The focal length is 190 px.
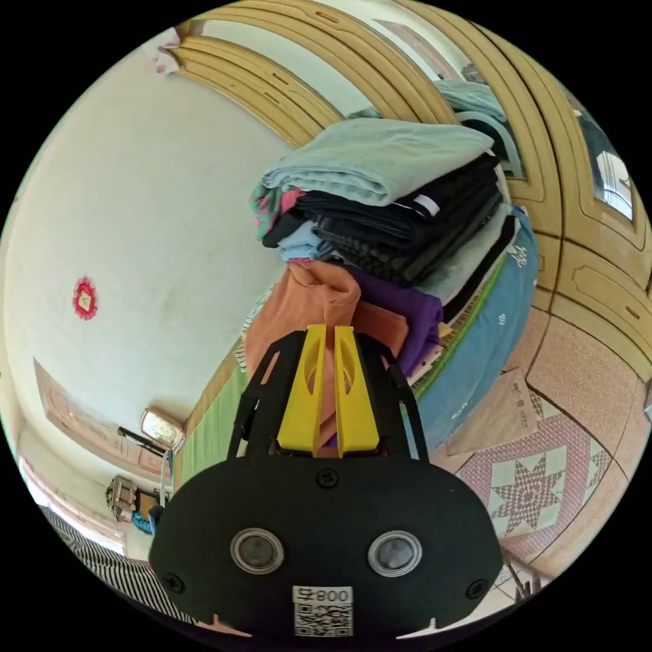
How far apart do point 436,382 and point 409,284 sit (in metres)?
0.159

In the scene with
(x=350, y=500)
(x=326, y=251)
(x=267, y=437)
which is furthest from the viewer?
(x=326, y=251)

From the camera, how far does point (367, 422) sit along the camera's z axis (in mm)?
65

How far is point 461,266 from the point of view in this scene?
0.237 metres

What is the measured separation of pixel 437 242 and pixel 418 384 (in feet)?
0.692

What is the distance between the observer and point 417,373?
0.251 meters

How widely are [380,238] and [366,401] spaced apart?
0.817 ft

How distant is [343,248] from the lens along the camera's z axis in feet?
1.189

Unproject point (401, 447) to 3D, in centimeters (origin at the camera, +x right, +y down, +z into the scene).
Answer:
(2.5, 4.1, 5.6)

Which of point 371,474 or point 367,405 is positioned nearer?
point 371,474

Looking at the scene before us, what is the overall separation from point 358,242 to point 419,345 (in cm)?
19.0

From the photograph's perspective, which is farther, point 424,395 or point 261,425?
point 424,395

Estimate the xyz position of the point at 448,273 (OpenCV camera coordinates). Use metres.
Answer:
(0.180, -0.085, 0.243)

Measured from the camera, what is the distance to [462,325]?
0.257m

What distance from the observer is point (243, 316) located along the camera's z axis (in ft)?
3.663

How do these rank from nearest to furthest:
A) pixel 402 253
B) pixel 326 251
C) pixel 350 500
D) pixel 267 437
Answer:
pixel 350 500 → pixel 267 437 → pixel 402 253 → pixel 326 251

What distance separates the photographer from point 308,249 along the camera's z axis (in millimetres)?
604

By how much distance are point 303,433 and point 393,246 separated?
0.838ft

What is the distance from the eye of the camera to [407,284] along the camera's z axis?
0.817 feet

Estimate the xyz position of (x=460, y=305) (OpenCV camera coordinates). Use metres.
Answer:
(0.210, -0.039, 0.258)

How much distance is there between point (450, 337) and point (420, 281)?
3.96 inches

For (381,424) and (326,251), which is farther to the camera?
(326,251)

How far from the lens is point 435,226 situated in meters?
0.214
